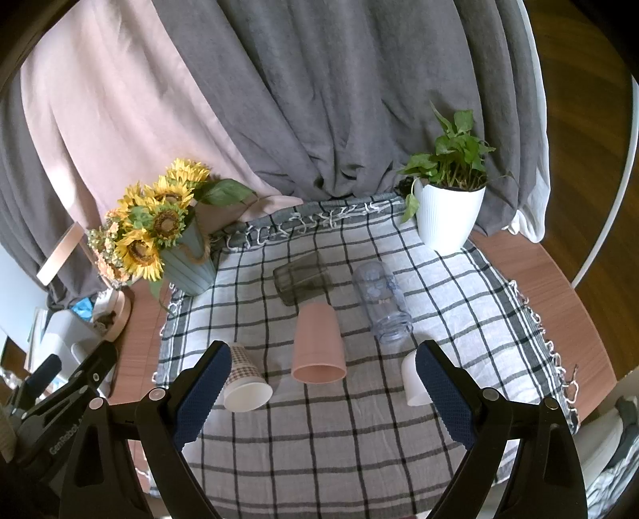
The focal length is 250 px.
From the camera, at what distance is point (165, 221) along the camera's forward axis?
0.323 m

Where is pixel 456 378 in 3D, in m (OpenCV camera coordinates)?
(0.048, 0.038, 0.073)

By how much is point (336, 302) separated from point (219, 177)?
35.4 cm

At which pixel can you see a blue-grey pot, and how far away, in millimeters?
(187, 264), 429 millimeters

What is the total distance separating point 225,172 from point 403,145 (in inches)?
15.81

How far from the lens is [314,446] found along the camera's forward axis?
0.269m

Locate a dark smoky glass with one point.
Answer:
[302,277]

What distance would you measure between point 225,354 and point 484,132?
548 millimetres

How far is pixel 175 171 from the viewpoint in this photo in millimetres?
372

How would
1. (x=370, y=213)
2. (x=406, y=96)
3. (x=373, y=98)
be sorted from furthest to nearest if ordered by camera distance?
(x=370, y=213) > (x=406, y=96) > (x=373, y=98)

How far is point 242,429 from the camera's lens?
0.296 meters

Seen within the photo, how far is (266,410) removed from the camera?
314 millimetres

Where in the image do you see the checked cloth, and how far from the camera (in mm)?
(319,419), 295 mm

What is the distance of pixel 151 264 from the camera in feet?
1.075

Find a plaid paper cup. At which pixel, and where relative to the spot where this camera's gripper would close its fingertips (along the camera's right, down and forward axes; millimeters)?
(243,379), offset (-106, 103, 160)

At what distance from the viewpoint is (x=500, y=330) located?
1.041 ft

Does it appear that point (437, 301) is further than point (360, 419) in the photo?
Yes

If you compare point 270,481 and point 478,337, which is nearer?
point 270,481

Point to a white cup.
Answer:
[413, 379]

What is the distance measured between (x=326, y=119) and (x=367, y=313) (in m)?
0.377

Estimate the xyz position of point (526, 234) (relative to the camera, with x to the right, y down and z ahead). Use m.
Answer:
(0.485, -0.094, 0.431)

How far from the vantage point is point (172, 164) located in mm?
398

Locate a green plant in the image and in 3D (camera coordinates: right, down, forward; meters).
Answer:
(449, 215), at (0.218, -0.100, 0.375)
